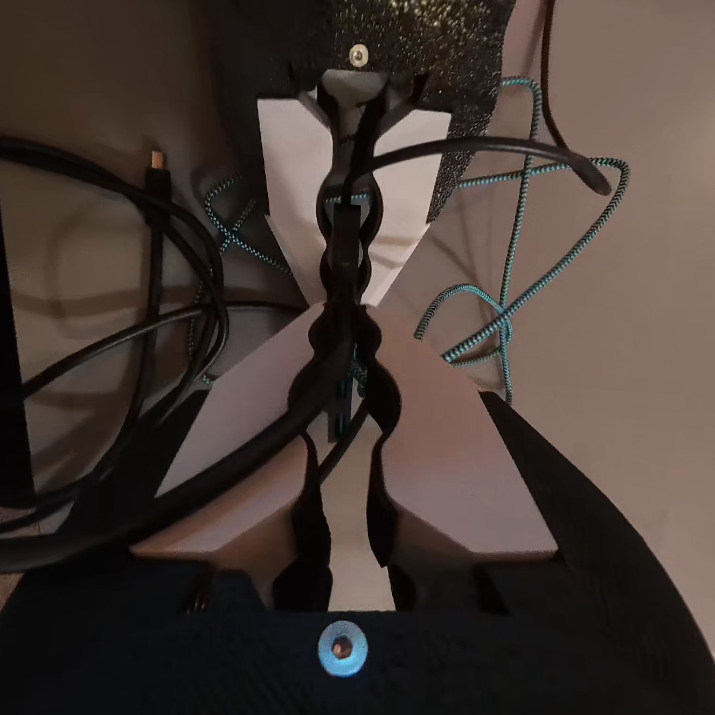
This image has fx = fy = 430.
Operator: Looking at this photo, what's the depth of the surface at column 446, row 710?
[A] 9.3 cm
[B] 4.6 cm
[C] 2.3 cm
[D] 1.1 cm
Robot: B
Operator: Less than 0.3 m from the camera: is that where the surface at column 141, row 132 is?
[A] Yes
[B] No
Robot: A
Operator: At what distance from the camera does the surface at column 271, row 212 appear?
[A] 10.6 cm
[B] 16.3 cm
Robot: B
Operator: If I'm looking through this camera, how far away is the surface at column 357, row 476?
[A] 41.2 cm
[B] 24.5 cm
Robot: B
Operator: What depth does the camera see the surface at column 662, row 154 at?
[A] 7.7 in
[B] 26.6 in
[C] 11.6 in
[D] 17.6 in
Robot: C
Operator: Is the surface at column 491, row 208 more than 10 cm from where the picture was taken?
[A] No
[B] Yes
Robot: B
